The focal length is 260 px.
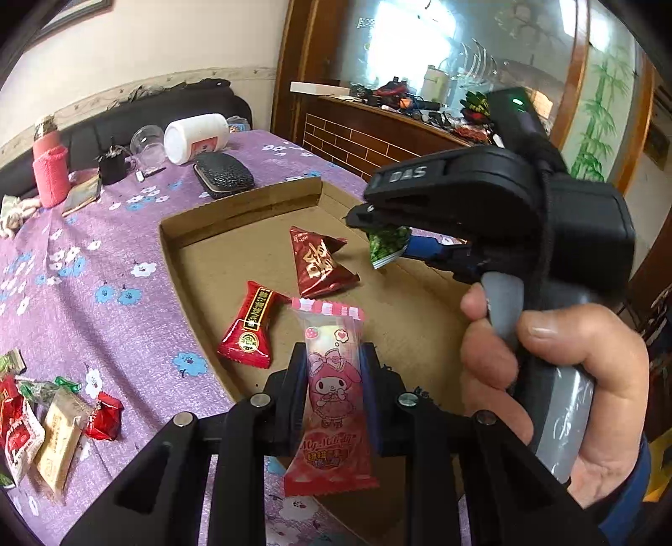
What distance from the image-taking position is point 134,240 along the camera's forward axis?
226 mm

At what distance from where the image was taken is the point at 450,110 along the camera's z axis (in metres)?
0.74

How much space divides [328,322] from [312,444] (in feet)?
0.19

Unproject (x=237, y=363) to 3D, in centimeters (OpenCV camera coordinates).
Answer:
(-6.6, 5.5, 16.0)

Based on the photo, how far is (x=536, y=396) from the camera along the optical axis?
68mm

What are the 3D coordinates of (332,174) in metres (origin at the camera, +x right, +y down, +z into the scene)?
(-0.003, -0.172, 0.387)

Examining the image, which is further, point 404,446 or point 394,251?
point 394,251

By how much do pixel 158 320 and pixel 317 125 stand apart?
1.24 m

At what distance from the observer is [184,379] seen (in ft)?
0.47

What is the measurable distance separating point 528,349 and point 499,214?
5.2cm

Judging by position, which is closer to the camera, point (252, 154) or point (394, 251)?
point (394, 251)

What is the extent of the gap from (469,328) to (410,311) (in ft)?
0.39

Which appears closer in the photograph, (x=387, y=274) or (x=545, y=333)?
(x=545, y=333)

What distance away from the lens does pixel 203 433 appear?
6.6 cm

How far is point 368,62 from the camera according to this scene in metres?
0.96

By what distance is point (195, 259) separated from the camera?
22.3cm

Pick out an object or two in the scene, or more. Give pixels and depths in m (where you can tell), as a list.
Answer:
- shallow cardboard tray (235, 214): 0.257 m
- black case (223, 174): 0.291 m
- dark red triangular packet (319, 265): 0.213 m
- pink candy packet (332, 403): 0.101 m
- purple floral tablecloth (84, 269)
- red rectangular packet (252, 328): 0.166 m

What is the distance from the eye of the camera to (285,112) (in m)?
1.35
